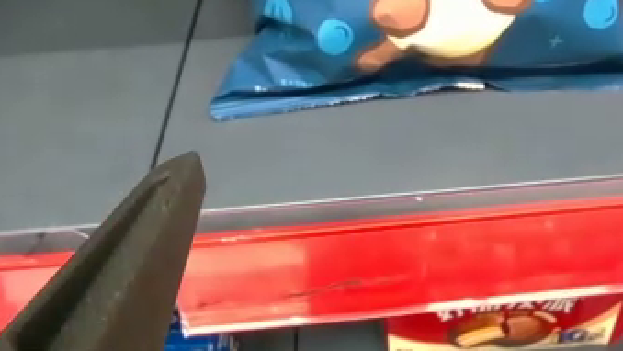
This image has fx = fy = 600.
the surface at 416,199 distance from viewpoint:
23.4 cm
more distant of the surface at 250,346 / the surface at 153,48:
The surface at 250,346
the surface at 46,98 distance from lens:
31.8 cm
straight-line distance the surface at 379,26 to the surface at 574,269:
13.4 cm
viewer distance to the surface at 574,269:
23.5 cm
the surface at 379,26 distance from viewpoint:
26.6 cm
camera range to the surface at 443,298:
24.3 cm
